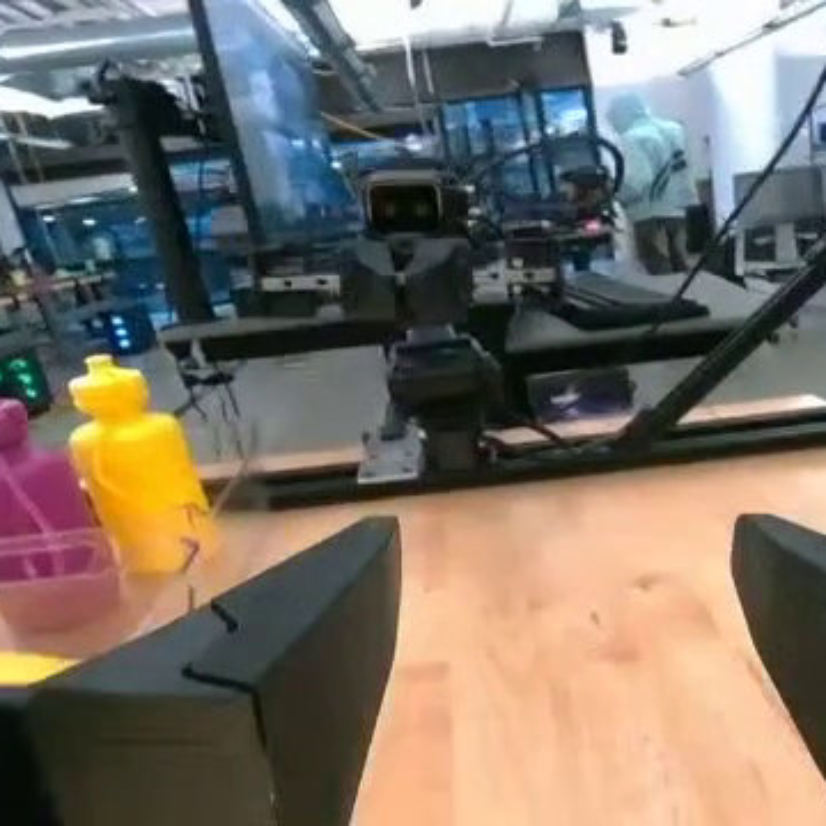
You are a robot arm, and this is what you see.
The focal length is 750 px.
The true length of the yellow bottle at (x=129, y=446), not its pixel size, is 178 millimeters.
